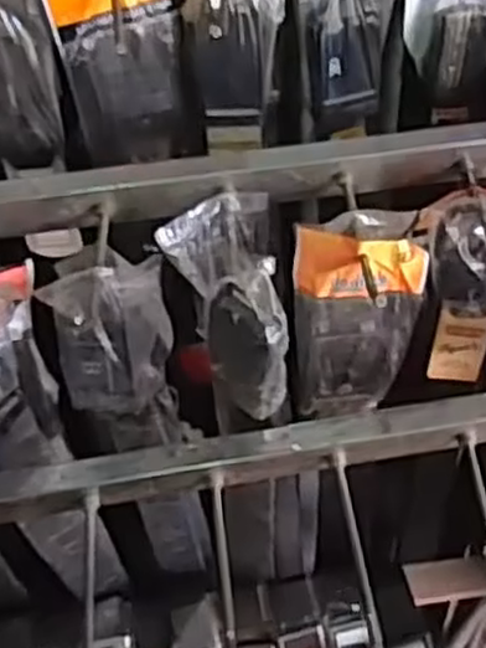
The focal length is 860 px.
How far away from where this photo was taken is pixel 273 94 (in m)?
0.551

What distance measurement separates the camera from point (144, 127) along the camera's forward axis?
55.8 centimetres

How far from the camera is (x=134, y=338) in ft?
1.605

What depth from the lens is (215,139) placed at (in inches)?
22.12

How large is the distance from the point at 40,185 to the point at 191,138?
0.123 metres

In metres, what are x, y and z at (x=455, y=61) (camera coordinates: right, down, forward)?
(0.135, -0.166, 0.525)

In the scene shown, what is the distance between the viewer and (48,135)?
539 millimetres

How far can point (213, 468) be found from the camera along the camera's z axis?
0.478m

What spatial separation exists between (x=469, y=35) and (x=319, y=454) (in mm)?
270

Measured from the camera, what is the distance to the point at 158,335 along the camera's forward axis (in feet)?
1.673

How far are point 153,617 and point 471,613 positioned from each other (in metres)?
0.500

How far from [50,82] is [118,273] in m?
0.143

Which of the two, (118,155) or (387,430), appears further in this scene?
(118,155)

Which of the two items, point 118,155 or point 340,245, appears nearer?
point 340,245

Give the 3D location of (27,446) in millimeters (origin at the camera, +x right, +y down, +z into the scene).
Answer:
(-119, 66, 505)

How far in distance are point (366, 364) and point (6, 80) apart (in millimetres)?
275

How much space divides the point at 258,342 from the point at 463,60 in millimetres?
245

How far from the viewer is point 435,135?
483 mm

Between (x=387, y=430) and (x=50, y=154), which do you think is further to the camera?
(x=50, y=154)

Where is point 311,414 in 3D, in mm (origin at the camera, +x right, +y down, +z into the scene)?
(44, 55, 555)

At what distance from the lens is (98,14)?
0.481 metres
